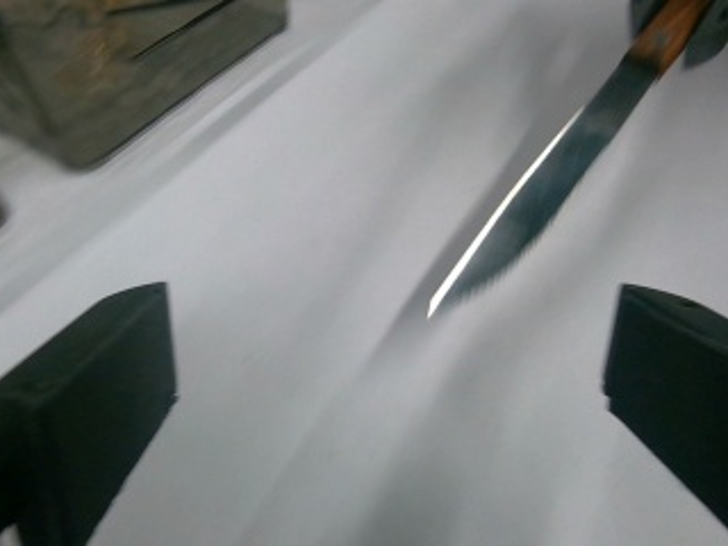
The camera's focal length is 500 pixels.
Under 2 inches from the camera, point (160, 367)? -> no
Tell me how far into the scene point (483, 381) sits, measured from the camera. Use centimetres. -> approximately 16 centimetres
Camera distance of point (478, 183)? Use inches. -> approximately 8 inches
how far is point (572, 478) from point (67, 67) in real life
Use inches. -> approximately 8 inches
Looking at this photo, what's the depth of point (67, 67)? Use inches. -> approximately 7 inches
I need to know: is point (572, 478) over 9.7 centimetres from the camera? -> yes
